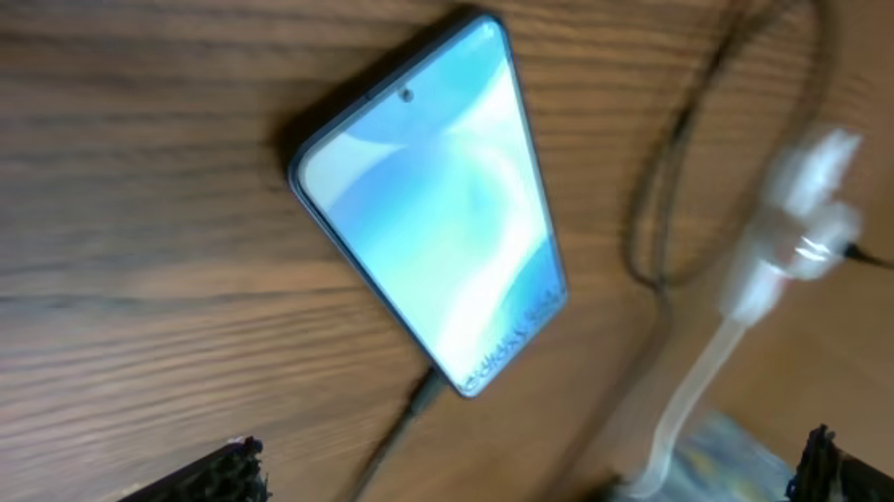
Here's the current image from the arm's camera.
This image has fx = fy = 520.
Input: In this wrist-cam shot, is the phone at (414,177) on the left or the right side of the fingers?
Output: left
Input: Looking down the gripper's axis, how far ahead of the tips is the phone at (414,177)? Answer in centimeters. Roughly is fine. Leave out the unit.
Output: 8
